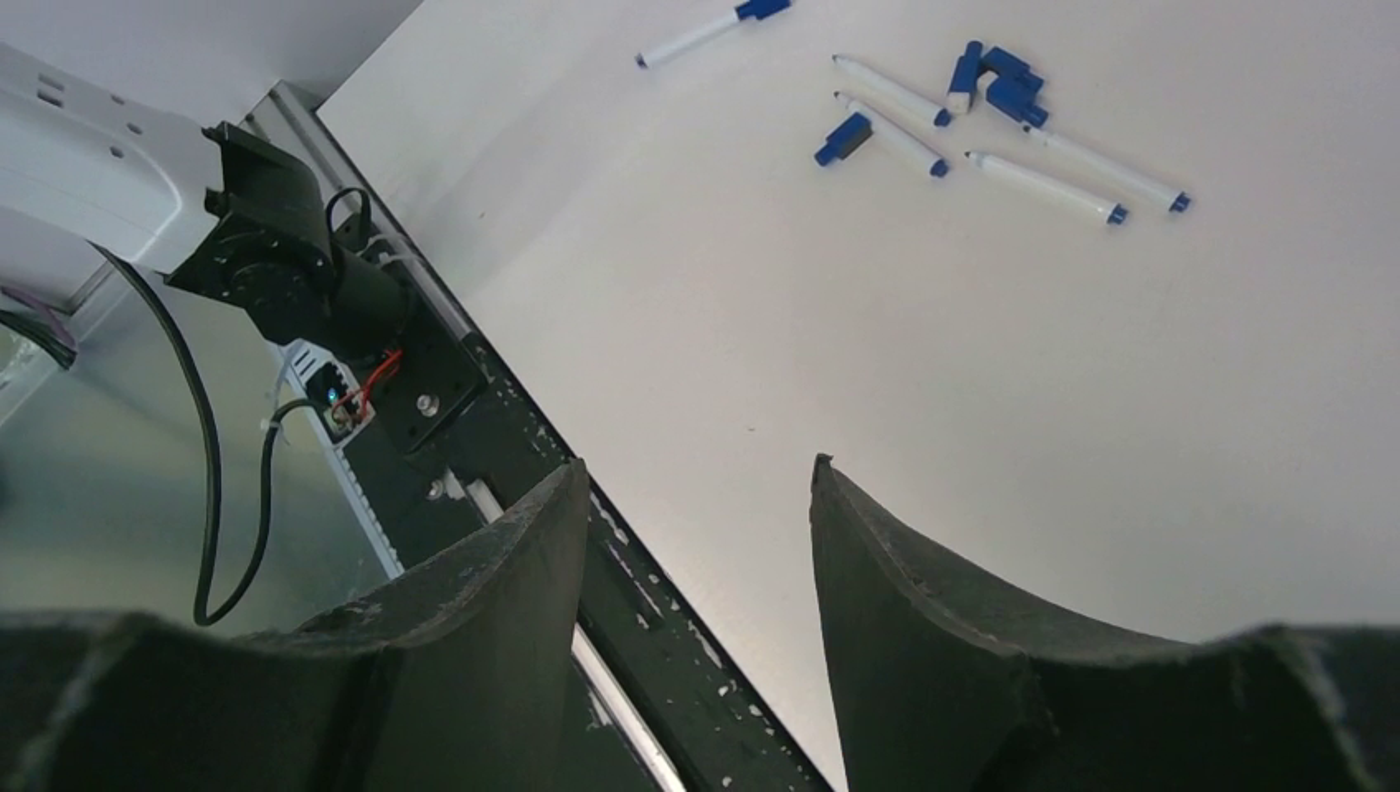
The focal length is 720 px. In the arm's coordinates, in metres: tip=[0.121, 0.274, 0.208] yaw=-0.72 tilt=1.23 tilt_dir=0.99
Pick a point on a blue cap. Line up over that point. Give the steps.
Blue cap: pixel (852, 132)
Where the gripper would land: (860, 557)
Gap right in the image ≈ 0.012 m
Gap up in the image ≈ 0.231 m
Image right, in the arm's axes = (cos(yaw), sin(yaw)) = (cos(-0.72), sin(-0.72)) = (0.752, -0.659)
Image up, in the arm's axes = (-sin(yaw), cos(yaw)) = (0.659, 0.752)
Move = gap right × image right + gap up × image up = 0.012 × (0.752, -0.659) + 0.231 × (0.659, 0.752) = (0.161, 0.166) m
New position = tip + move = (0.121, 0.274) + (0.161, 0.166) = (0.282, 0.440) m
Distance to move = √(0.161² + 0.166²) = 0.231 m
Already lined up (within 0.02 m)? 0.231 ≥ 0.02, so no
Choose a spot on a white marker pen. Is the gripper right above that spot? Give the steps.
White marker pen: pixel (994, 165)
Where the gripper would land: (860, 557)
Gap right in the image ≈ 0.081 m
Gap up in the image ≈ 0.196 m
Image right, in the arm's axes = (cos(yaw), sin(yaw)) = (cos(-0.72), sin(-0.72)) = (0.752, -0.659)
Image up, in the arm's axes = (-sin(yaw), cos(yaw)) = (0.659, 0.752)
Move = gap right × image right + gap up × image up = 0.081 × (0.752, -0.659) + 0.196 × (0.659, 0.752) = (0.190, 0.094) m
New position = tip + move = (0.121, 0.274) + (0.190, 0.094) = (0.311, 0.368) m
Distance to move = √(0.190² + 0.094²) = 0.212 m
Lined up (within 0.02 m)? 0.212 ≥ 0.02, so no
